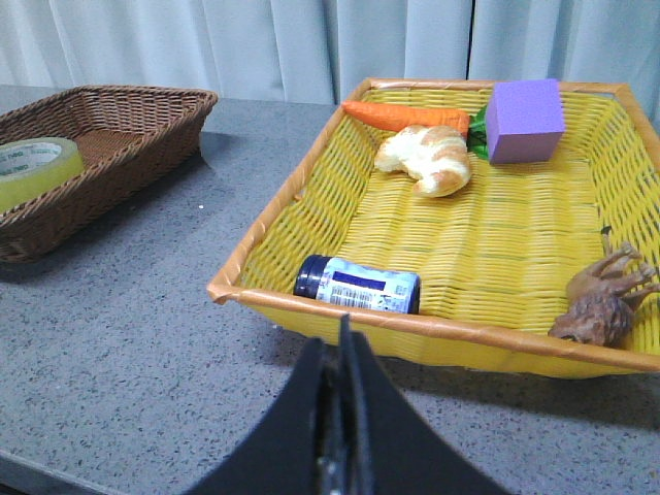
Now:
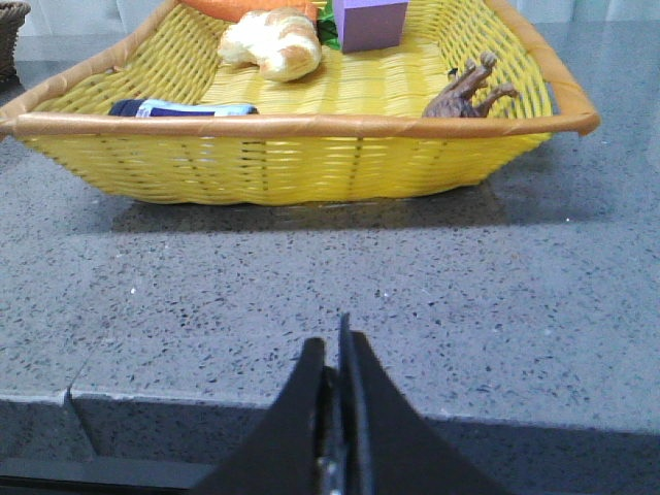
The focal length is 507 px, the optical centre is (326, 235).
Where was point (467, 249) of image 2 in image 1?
[607, 455]
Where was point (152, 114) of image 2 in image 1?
[334, 278]
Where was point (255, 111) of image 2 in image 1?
[418, 282]
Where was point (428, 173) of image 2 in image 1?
[576, 373]
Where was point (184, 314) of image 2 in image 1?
hidden
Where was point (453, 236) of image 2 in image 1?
[593, 435]
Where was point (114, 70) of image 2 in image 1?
[295, 199]
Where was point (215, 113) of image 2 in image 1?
[386, 286]
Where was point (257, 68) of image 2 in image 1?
[408, 178]
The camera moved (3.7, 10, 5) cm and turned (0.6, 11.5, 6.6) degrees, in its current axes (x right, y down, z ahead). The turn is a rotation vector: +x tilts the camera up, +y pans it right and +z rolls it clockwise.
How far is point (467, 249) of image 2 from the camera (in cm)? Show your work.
Match in image 1: (607, 455)
Lens distortion: small
Without the rotation = (607, 455) rotated by (-0.6, -11.5, -6.6) degrees = (508, 416)
Parallax in y = 416 - 249 = 167 px
Pixels from centre = 416 - 235 = 181 px
Depth = (focal length * move down - pixels from centre * move ahead) / parallax = (507 * 10 - 181 * 5) / 167 = (5070 - 905) / 167 = 4165 / 167 = 24.9 cm
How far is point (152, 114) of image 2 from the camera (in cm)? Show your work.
Match in image 1: (334, 278)
Lens distortion: small
Without the rotation = (334, 278) rotated by (-0.6, -11.5, -6.6) degrees = (237, 289)
Parallax in y = 289 - 114 = 175 px
Pixels from centre = 289 - 235 = 54 px
Depth = (focal length * move down - pixels from centre * move ahead) / parallax = (507 * 10 - 54 * 5) / 175 = (5070 - 270) / 175 = 4800 / 175 = 27.4 cm
